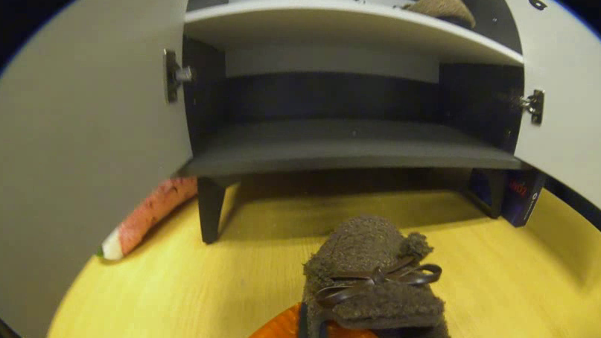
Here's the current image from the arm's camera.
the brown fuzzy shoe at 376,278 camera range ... 114 millimeters
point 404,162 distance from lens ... 240 millimeters
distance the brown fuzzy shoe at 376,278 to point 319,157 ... 149 millimeters
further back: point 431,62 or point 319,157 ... point 431,62
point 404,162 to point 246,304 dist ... 235 millimeters
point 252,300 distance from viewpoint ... 199 millimeters
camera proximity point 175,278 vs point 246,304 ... point 246,304
